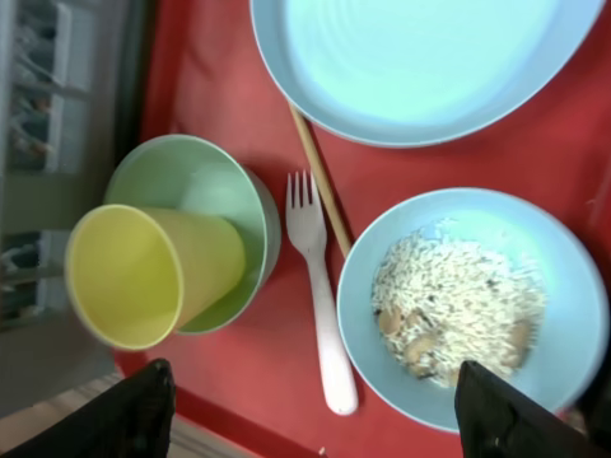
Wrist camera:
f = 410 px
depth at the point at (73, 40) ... 24.6 cm
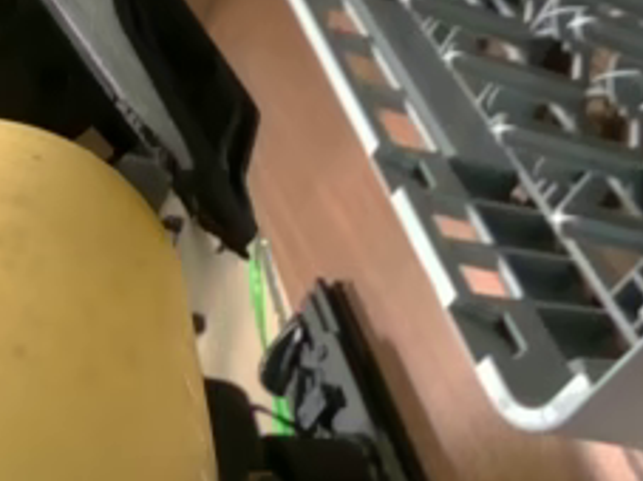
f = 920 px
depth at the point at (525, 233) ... 43.6 cm
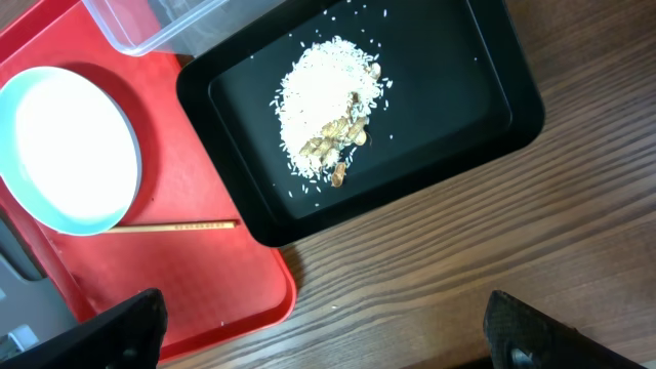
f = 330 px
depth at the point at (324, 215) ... 33.4 cm
